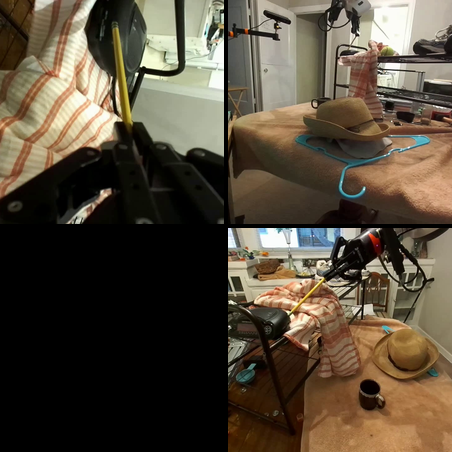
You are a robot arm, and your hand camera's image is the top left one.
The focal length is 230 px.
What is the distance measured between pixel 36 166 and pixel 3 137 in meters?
0.042

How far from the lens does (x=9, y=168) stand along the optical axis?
0.198 metres

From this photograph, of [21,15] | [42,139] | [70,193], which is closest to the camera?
[70,193]

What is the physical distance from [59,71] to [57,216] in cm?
17.7

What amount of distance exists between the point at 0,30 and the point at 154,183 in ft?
1.841

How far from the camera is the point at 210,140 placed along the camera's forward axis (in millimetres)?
1191

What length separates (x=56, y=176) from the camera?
0.098 meters

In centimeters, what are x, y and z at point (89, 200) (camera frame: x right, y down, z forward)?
(-1.2, 4.6, 11.9)

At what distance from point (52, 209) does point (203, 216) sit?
51mm

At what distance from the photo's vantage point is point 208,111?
1.162 metres

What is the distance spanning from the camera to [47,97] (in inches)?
8.70

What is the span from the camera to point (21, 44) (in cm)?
61.3

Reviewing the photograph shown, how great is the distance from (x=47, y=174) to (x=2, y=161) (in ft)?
0.398

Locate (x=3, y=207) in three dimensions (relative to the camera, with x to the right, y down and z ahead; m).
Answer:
(-0.039, 0.034, 0.079)

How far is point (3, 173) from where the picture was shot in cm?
19.6

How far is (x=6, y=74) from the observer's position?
8.65 inches

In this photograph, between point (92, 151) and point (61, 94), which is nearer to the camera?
point (92, 151)

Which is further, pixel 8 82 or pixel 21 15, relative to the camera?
pixel 21 15

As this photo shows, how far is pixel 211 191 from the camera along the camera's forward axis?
9.0 centimetres

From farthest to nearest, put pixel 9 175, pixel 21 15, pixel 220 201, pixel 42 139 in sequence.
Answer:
pixel 21 15 → pixel 42 139 → pixel 9 175 → pixel 220 201

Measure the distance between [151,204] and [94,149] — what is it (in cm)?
5.0

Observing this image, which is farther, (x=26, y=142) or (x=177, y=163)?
(x=26, y=142)

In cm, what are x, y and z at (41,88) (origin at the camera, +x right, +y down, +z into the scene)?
(-6.9, -2.3, 21.8)
